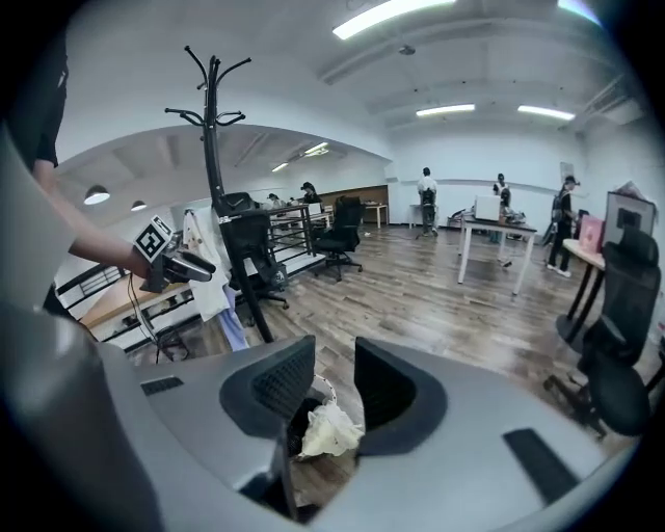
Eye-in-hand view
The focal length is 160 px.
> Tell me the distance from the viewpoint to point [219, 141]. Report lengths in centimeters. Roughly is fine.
Its depth is about 337 centimeters.
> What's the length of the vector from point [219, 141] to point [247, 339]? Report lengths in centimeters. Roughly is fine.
It's about 557 centimeters.
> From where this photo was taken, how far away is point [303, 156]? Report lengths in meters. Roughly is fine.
4.83 meters from the camera.
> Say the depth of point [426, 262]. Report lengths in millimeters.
2200 millimeters, roughly.
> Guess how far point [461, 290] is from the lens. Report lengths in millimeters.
It's roughly 1430 millimeters from the lens.
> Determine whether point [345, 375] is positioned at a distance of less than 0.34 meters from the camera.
No
